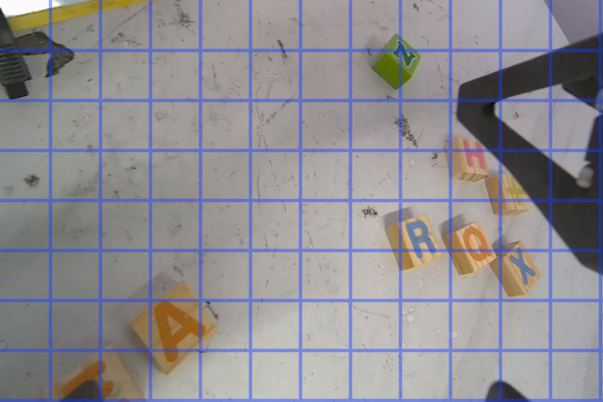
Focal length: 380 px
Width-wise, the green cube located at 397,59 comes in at 3.4 cm.
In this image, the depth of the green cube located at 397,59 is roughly 31.0 cm.
